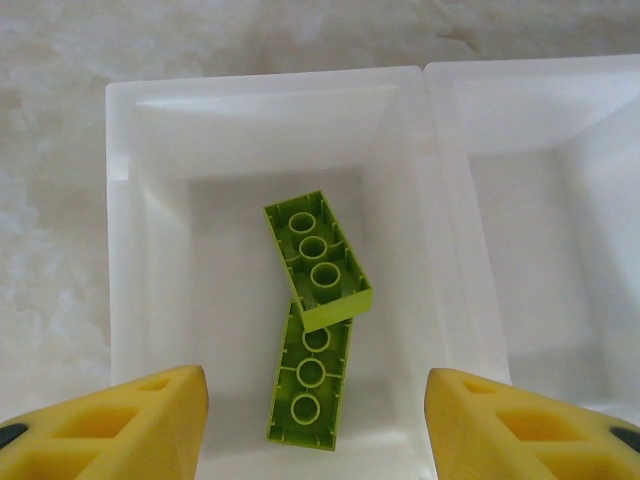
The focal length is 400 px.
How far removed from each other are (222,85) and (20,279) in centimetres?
15.2

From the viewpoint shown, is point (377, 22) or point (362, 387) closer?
point (362, 387)

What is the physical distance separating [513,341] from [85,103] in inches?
10.83

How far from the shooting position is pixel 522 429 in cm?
7.2

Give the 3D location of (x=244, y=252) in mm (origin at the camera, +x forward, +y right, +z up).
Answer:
(211, -37, -5)

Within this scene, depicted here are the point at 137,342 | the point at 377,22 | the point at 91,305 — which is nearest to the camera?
the point at 137,342

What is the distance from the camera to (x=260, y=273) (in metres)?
0.210

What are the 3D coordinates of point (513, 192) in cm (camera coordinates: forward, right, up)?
(22.9, 11.7, 3.0)

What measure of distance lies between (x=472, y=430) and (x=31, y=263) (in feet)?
0.732

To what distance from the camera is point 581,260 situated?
0.225m

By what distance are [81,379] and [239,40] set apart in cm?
21.0

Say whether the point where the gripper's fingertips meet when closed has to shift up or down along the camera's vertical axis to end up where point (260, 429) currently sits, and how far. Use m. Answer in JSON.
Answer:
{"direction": "down", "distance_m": 0.059}

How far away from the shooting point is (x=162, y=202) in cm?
16.6

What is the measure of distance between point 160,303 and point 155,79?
0.484 feet

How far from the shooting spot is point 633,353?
19.9cm

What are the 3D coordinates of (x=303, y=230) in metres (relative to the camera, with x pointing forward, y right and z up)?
(0.199, -0.005, 0.006)

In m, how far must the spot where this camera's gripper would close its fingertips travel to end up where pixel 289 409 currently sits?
0.097

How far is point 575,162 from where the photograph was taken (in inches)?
8.76

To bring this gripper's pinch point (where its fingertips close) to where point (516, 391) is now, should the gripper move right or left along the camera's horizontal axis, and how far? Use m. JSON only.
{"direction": "right", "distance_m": 0.040}

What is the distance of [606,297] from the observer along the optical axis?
0.692 feet

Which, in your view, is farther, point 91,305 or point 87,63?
point 87,63

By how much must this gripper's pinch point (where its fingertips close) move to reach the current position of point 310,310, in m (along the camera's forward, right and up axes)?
(0.067, -0.002, 0.007)

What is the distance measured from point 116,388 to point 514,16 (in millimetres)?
308

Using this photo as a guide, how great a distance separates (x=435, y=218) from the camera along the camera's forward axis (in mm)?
144

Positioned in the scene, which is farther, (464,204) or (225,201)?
(225,201)

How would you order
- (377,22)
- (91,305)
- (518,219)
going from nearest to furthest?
1. (91,305)
2. (518,219)
3. (377,22)

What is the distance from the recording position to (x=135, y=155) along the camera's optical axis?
141 millimetres
